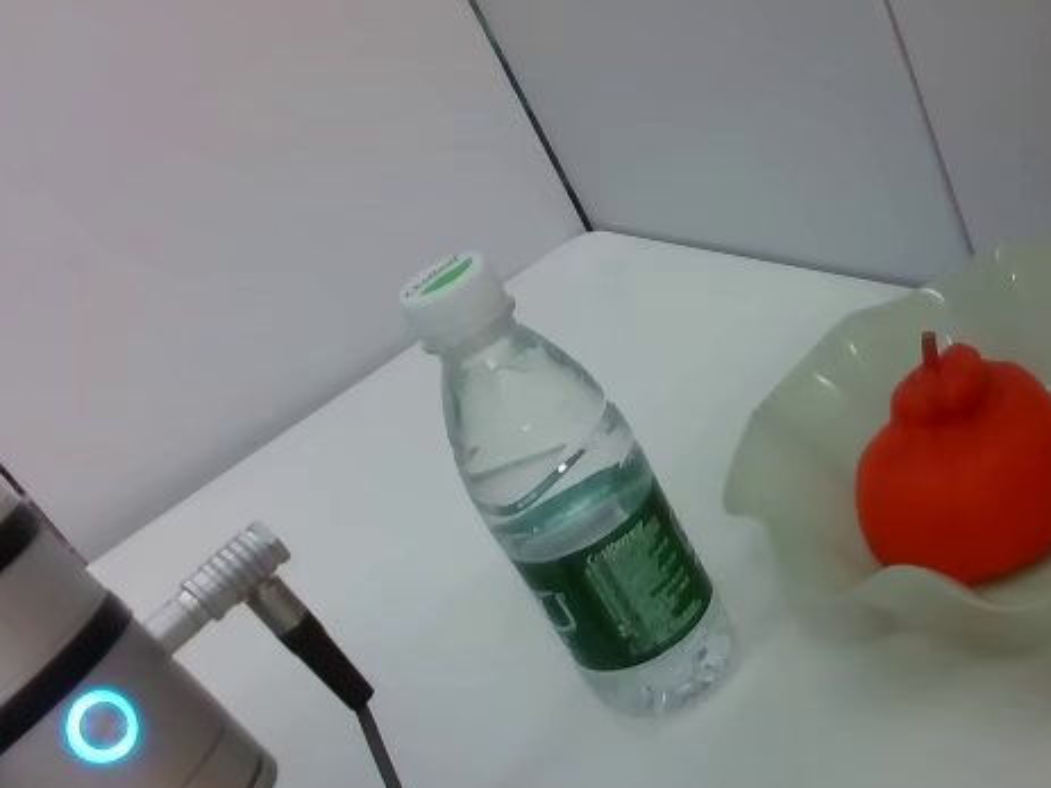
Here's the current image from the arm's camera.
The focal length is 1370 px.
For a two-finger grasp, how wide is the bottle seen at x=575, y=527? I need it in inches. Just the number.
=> 2.2
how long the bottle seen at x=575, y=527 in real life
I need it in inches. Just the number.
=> 6.9
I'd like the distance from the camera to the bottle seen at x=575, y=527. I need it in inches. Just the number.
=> 17.8
